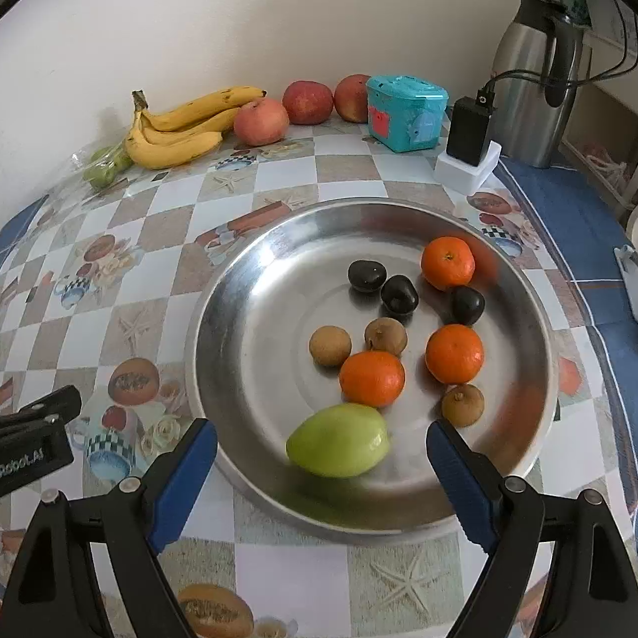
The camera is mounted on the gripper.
1. The green mango at pixel (344, 439) — how long is it in centimetres?
5.3 centimetres.
